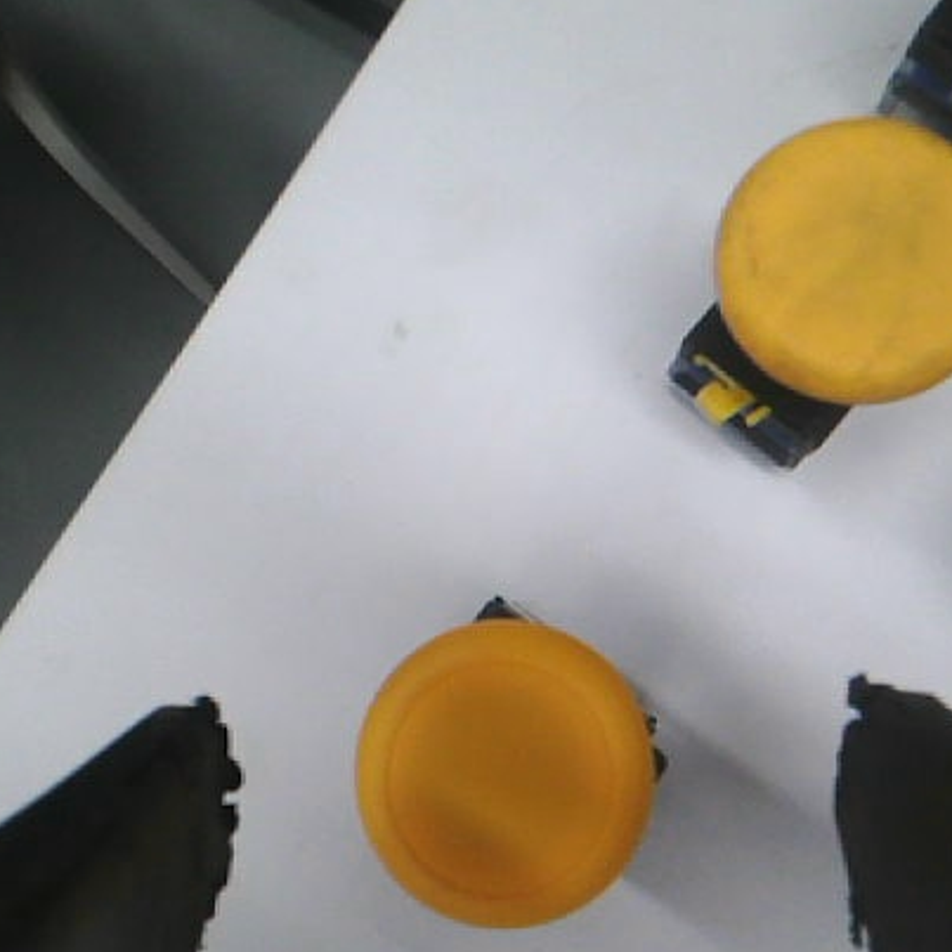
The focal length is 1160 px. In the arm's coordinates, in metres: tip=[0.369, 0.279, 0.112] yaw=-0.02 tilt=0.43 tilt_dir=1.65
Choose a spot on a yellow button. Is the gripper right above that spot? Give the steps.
Yellow button: at (863, 263)
Going straight down, the gripper lands at: (532, 790)
Offset right in the picture ≈ 0.041 m
Offset up in the picture ≈ 0.069 m
Picture right, in the arm's axes = (cos(yaw), sin(yaw)) = (cos(-0.02), sin(-0.02)) = (1.000, -0.020)
Picture up, in the arm's axes = (-sin(yaw), cos(yaw)) = (0.020, 1.000)
Move = offset right × picture right + offset up × picture up = 0.041 × (1.000, -0.020) + 0.069 × (0.020, 1.000) = (0.042, 0.068) m
New position = tip + move = (0.369, 0.279) + (0.042, 0.068) = (0.411, 0.347) m
Length of the move = √(0.042² + 0.068²) = 0.080 m
Lined up (within 0.02 m)? 0.080 ≥ 0.02, so no
